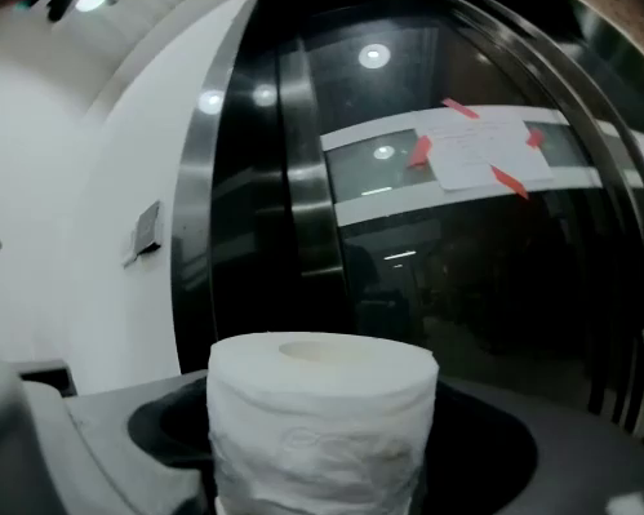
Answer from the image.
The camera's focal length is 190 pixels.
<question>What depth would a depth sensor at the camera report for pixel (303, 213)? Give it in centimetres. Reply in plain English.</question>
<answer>Pixel (303, 213) sits about 41.2 centimeters away.</answer>
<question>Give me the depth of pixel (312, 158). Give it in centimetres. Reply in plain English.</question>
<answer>The camera is 43.7 centimeters from pixel (312, 158).</answer>
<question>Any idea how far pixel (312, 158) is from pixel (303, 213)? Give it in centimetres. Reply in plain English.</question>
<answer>The distance is about 14.3 centimeters.</answer>
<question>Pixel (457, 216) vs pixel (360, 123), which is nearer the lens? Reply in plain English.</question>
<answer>The nearer one is pixel (457, 216).</answer>
